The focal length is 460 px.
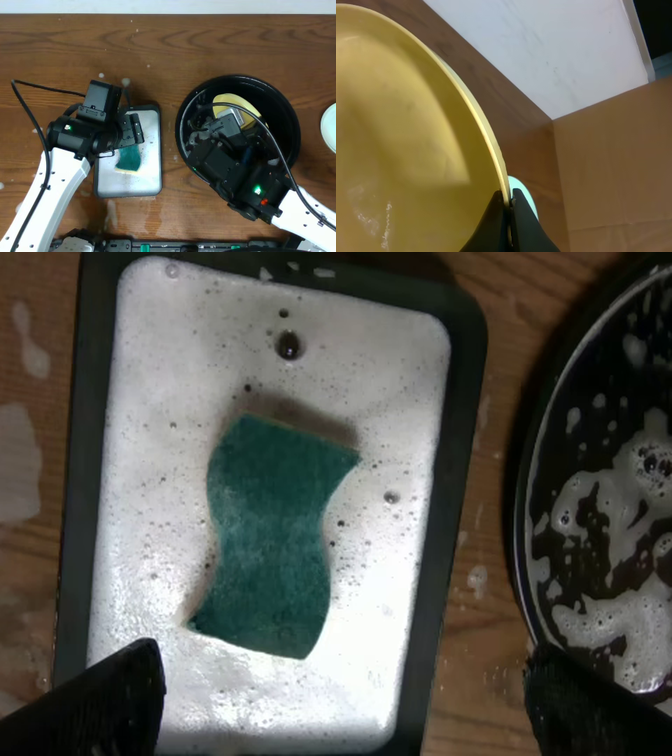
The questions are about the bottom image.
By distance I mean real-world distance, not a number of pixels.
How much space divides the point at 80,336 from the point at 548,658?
0.241 meters

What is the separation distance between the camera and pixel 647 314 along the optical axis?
0.904 ft

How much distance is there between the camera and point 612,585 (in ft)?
0.972

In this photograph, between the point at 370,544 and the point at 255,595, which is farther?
the point at 370,544

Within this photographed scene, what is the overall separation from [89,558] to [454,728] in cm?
24.3

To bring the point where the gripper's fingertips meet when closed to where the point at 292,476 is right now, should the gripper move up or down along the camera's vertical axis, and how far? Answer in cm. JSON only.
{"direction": "up", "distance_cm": 4.8}

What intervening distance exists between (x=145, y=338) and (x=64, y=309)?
0.134 feet

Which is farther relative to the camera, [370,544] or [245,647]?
[370,544]

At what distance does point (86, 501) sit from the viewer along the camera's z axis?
23.1 centimetres

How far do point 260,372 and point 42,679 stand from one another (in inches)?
7.91

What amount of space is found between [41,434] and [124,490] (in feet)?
0.160

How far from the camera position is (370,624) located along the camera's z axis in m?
0.268

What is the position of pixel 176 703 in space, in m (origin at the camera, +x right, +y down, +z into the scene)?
(-0.089, 0.111, 0.254)

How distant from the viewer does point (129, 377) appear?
22.8cm

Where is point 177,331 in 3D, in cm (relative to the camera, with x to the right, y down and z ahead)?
(-8.0, -8.6, 22.9)

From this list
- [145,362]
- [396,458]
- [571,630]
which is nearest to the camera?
[145,362]

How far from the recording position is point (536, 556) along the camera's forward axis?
0.283 m

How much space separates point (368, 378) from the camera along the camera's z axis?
25.0cm

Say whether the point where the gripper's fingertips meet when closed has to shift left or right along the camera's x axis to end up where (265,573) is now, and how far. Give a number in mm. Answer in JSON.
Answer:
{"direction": "left", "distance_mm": 36}

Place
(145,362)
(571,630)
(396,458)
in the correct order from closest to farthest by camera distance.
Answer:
(145,362) → (396,458) → (571,630)

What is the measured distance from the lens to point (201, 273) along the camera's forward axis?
0.227 meters

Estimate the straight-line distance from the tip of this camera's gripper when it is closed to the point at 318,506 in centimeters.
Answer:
14.2

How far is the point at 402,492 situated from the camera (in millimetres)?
262

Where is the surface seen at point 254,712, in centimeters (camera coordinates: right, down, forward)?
(-4.7, 12.0, 26.2)

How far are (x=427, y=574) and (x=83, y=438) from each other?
200 mm

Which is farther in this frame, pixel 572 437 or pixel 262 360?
pixel 572 437

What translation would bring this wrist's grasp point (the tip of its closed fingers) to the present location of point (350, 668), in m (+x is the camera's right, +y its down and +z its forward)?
(0.008, 0.064, 0.174)
